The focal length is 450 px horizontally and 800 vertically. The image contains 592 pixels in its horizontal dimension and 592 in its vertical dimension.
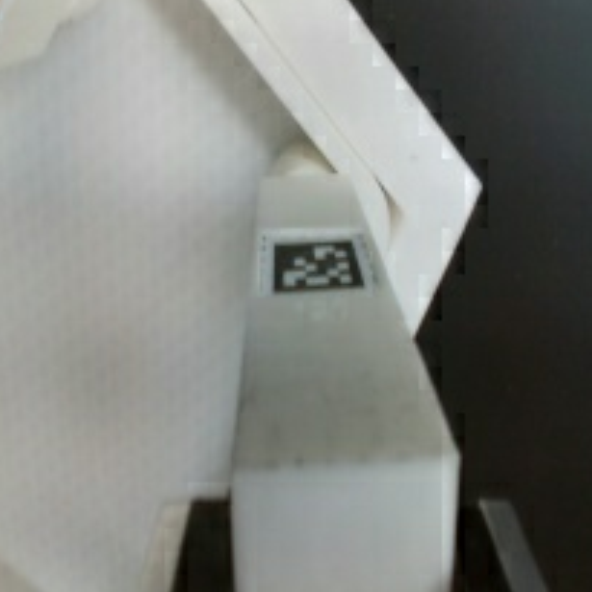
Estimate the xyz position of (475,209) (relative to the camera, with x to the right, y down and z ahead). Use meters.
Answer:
(0.077, -0.021, 0.195)

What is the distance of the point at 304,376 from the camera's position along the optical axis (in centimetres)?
7.4

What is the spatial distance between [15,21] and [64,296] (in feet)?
0.282

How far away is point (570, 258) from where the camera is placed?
0.202 metres

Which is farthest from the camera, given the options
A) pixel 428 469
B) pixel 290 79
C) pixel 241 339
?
pixel 241 339

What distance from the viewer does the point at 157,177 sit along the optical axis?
185 mm

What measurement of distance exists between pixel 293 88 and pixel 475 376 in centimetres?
11.9

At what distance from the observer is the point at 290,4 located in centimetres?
14.8

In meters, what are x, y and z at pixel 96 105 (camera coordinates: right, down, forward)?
(-0.077, -0.041, 0.179)

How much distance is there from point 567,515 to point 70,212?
246mm

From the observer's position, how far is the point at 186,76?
0.584 ft

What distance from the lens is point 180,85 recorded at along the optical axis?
0.179 metres

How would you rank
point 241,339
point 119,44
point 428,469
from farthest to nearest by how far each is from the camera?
point 241,339 → point 119,44 → point 428,469

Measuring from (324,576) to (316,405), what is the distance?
1.4cm

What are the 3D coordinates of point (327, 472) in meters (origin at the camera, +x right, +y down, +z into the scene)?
(0.004, 0.014, 0.062)

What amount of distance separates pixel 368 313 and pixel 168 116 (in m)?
0.121

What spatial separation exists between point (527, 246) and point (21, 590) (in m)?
0.250

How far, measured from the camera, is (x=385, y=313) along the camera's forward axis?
0.086 metres

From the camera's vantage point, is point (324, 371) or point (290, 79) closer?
point (324, 371)

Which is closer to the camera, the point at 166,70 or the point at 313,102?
the point at 313,102

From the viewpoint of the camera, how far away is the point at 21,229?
18.7 cm

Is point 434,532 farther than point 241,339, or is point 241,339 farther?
point 241,339

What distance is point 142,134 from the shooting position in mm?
182
